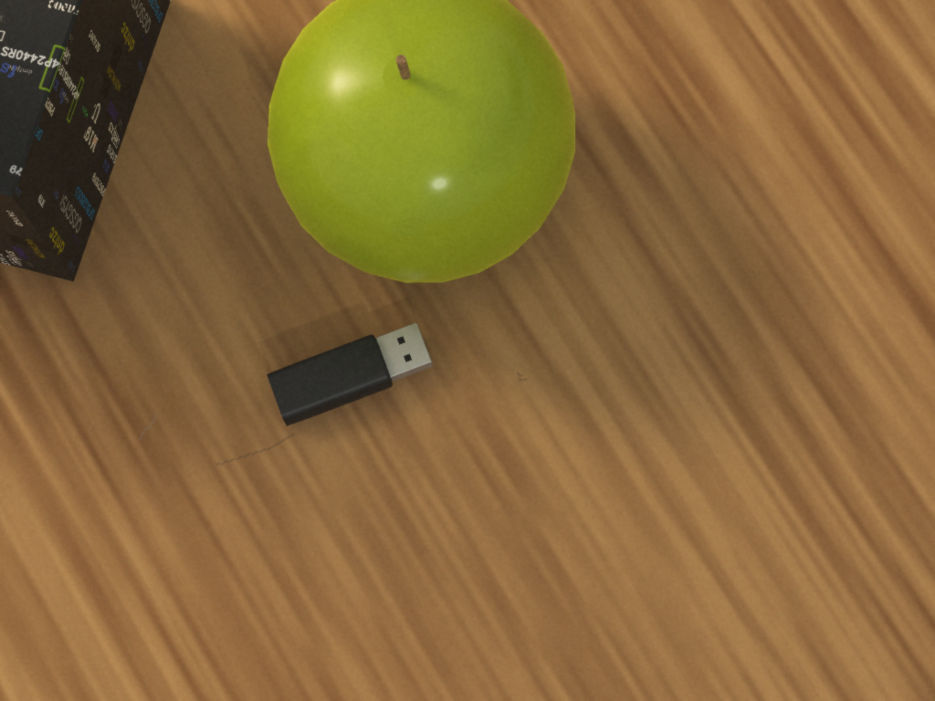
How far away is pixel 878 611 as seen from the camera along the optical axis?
733mm

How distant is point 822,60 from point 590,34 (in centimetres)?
6.4

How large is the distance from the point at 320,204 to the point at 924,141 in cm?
16.9

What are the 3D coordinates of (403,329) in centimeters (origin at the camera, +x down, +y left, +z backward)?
(-0.6, 1.7, -76.0)

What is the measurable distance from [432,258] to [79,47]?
0.11m

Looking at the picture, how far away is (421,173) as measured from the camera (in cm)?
70.7

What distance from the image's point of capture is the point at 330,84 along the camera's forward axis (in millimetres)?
713

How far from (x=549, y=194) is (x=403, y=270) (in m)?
0.04

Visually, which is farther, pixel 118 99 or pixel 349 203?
pixel 118 99

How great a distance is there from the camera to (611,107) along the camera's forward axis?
780 millimetres

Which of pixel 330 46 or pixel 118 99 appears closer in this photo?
pixel 330 46

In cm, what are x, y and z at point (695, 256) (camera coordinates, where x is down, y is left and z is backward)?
(-2.6, -6.2, -76.6)

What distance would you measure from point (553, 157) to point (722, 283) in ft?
0.22

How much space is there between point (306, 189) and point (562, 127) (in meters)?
0.07

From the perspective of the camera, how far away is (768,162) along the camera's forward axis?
30.37 inches

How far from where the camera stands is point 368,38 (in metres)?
0.71

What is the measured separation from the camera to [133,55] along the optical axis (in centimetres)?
78.1

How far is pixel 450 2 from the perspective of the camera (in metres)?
0.72

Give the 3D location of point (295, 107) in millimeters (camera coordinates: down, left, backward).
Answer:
(-62, 44, -720)

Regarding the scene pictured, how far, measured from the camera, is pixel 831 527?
74.0 centimetres

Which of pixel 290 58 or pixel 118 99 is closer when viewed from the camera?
pixel 290 58
